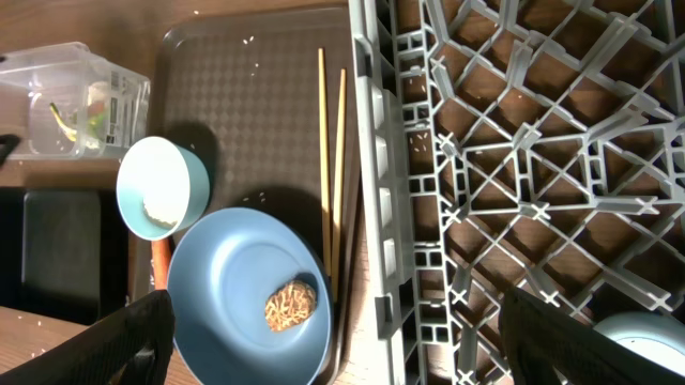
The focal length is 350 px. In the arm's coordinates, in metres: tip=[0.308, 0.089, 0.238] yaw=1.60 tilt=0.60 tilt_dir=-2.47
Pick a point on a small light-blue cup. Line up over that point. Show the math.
Small light-blue cup: at (161, 165)
Spot straight below the gripper: (439, 240)
Offset right in the picture ≈ -0.332 m
Offset up in the picture ≈ 0.080 m
Picture right, in the arm's axes = (cos(yaw), sin(yaw)) = (cos(1.60), sin(1.60)) = (-0.029, 1.000)
Picture up, in the arm's axes = (-sin(yaw), cos(yaw)) = (-1.000, -0.029)
Move = offset right × picture right + offset up × picture up = -0.332 × (-0.029, 1.000) + 0.080 × (-1.000, -0.029) = (-0.070, -0.334) m
New position = tip + move = (0.308, 0.089) + (-0.070, -0.334) = (0.238, -0.245) m
Distance to move = √((-0.070)² + (-0.334)²) = 0.341 m
Lined up to begin with (within 0.02 m)? 0.341 ≥ 0.02, so no
